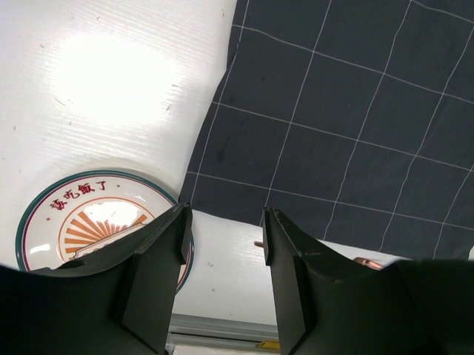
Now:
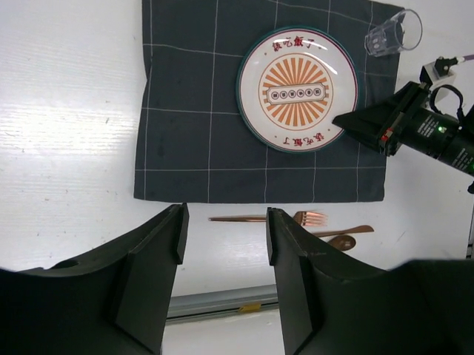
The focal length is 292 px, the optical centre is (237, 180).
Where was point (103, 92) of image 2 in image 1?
[172, 73]
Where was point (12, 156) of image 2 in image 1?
[58, 127]
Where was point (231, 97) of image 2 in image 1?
[319, 110]
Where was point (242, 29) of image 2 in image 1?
[356, 28]
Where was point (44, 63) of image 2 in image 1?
[114, 26]
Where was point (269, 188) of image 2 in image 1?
[334, 224]
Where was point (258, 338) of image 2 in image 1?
out of view
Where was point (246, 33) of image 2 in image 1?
[360, 34]
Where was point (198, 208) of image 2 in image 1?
[246, 229]
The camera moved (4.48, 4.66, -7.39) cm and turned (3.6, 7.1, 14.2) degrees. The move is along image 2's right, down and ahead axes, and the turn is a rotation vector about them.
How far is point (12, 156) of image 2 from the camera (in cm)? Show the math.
Match in image 1: (58, 127)
Lens distortion: small
Without the rotation = (58, 127) rotated by (-3.6, -7.1, -14.2) degrees = (-1, 196)
Shift in y = 196 - 156 = 40 px
Pixels from centre = 196 - 180 = 16 px
Depth = (focal length * move down - pixels from centre * move ahead) / shift = (292 * 4.66 - 16 * (-7.39)) / 40 = (1360.72 - (-118.24)) / 40 = 1478.96 / 40 = 37.0 cm
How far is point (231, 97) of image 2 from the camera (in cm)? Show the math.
Match in image 1: (319, 110)
Lens distortion: small
Without the rotation = (319, 110) rotated by (-3.6, -7.1, -14.2) degrees = (264, 117)
Shift in x = 264 - 231 = 33 px
Pixels from centre = 264 - 237 = 27 px
Depth = (focal length * move right - pixels from centre * move ahead) / shift = (292 * 4.48 - 27 * (-7.39)) / 33 = (1308.16 - (-199.53)) / 33 = 1507.69 / 33 = 45.7 cm
